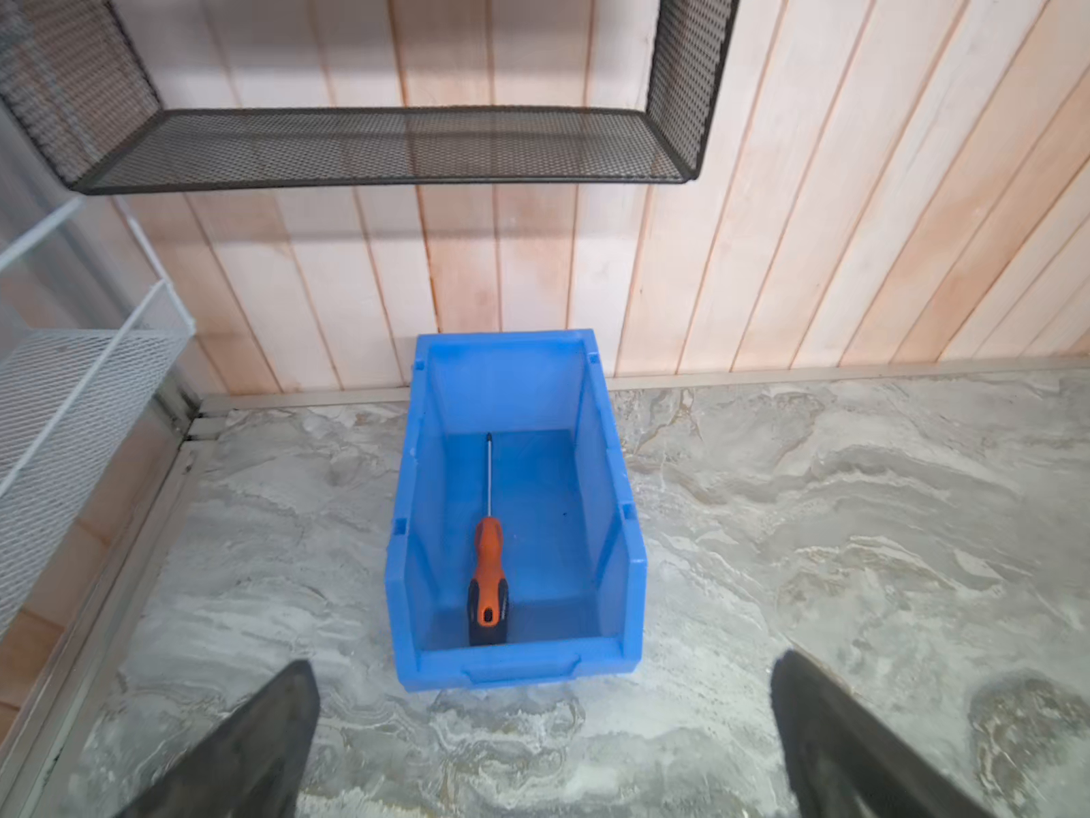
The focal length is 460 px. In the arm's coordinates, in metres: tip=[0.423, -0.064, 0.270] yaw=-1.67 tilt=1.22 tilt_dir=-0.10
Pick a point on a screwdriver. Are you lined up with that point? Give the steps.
Screwdriver: pixel (488, 566)
Where the gripper would land if lowered straight down: (536, 812)
Offset right in the image ≈ -0.039 m
Offset up in the image ≈ 0.135 m
Image right, in the arm's axes = (cos(yaw), sin(yaw)) = (cos(-1.67), sin(-1.67)) = (-0.099, -0.995)
Image up, in the arm's axes = (-sin(yaw), cos(yaw)) = (0.995, -0.099)
Move = offset right × image right + offset up × image up = -0.039 × (-0.099, -0.995) + 0.135 × (0.995, -0.099) = (0.138, 0.025) m
Target = tip + move = (0.423, -0.064) + (0.138, 0.025) = (0.561, -0.039) m
Distance to move = √(0.138² + 0.025²) = 0.140 m
Lined up (within 0.02 m)? 0.140 ≥ 0.02, so no
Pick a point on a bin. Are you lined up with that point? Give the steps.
Bin: pixel (617, 510)
Where the gripper would land if lowered straight down: (536, 812)
Offset right in the image ≈ 0.051 m
Offset up in the image ≈ 0.136 m
Image right, in the arm's axes = (cos(yaw), sin(yaw)) = (cos(-1.67), sin(-1.67)) = (-0.099, -0.995)
Image up, in the arm's axes = (-sin(yaw), cos(yaw)) = (0.995, -0.099)
Move = offset right × image right + offset up × image up = 0.051 × (-0.099, -0.995) + 0.136 × (0.995, -0.099) = (0.130, -0.064) m
Target = tip + move = (0.423, -0.064) + (0.130, -0.064) = (0.553, -0.128) m
Distance to move = √(0.130² + (-0.064)²) = 0.145 m
Lined up (within 0.02 m)? 0.145 ≥ 0.02, so no
